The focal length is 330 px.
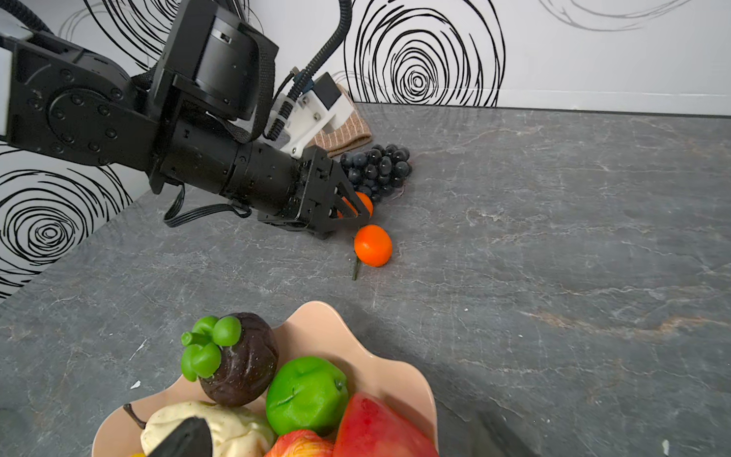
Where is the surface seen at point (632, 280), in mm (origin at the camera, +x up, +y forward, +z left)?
(-42, 300, -225)

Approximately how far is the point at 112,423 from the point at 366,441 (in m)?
0.20

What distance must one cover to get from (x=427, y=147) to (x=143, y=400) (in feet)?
1.47

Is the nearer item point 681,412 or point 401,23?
point 681,412

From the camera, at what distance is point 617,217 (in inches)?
13.75

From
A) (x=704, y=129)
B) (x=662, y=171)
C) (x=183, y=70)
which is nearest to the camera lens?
(x=183, y=70)

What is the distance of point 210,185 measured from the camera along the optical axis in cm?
26.3

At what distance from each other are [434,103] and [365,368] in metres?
0.53

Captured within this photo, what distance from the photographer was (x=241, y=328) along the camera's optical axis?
0.738 ft

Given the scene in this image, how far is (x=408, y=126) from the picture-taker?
567 millimetres

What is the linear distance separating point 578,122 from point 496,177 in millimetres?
147

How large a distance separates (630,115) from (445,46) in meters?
0.28

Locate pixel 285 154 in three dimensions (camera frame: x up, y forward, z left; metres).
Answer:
(0.063, 0.297, 0.074)

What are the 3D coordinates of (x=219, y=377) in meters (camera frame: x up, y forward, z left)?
(-0.094, 0.211, 0.099)

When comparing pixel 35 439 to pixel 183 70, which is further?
pixel 35 439

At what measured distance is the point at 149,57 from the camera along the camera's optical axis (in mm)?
645

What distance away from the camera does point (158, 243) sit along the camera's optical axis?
490 millimetres

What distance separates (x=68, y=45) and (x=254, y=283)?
0.26 meters

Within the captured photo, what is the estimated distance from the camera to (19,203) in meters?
0.52

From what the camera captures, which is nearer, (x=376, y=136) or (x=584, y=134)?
(x=584, y=134)

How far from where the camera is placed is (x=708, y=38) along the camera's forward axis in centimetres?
41.9

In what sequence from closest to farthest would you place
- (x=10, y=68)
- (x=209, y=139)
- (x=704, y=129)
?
(x=10, y=68) → (x=209, y=139) → (x=704, y=129)

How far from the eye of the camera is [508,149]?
0.47 m
